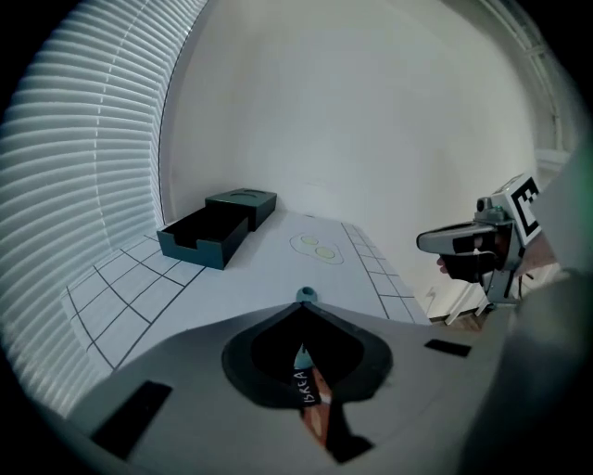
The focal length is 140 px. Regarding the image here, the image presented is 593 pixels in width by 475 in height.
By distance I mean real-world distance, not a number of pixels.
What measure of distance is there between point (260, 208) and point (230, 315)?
0.890 feet

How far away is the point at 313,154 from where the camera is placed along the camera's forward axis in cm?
47.2

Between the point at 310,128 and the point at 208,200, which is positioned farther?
the point at 310,128

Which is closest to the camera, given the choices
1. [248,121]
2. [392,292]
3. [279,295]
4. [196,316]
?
[196,316]

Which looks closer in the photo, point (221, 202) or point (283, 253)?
point (283, 253)

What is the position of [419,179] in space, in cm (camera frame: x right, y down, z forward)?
(52.9, -24.7, 46.8)

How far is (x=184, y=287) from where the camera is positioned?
0.156 m

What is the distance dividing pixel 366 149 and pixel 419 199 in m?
0.333

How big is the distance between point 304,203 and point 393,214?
390 mm

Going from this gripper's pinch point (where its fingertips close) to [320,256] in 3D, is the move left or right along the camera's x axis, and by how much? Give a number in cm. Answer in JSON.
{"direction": "right", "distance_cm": 4.1}

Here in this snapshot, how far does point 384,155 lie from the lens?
0.450 meters

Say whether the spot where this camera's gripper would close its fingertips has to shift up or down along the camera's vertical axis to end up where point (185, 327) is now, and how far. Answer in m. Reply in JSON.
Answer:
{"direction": "down", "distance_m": 0.045}

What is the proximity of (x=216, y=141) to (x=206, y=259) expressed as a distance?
457 mm

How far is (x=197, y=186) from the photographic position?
39.0 centimetres

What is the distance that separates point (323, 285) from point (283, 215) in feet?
1.101

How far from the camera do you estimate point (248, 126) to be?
16.99 inches

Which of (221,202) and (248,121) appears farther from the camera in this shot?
(248,121)

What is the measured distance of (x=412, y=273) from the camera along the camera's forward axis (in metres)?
0.639

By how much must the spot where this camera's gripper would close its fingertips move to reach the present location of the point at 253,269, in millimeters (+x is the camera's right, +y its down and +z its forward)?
(-81, 2, 114)

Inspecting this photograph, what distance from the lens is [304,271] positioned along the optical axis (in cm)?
24.6

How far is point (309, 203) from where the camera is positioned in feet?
1.778

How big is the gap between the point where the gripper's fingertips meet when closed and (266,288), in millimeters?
101

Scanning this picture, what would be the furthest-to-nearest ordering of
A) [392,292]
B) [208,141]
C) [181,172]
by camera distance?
[208,141]
[181,172]
[392,292]

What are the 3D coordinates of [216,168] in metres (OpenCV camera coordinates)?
(-0.309, -0.260, 0.459)

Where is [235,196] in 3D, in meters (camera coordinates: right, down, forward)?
(-0.183, -0.120, 0.389)

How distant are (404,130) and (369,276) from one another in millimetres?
599

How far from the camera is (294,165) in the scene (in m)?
0.490
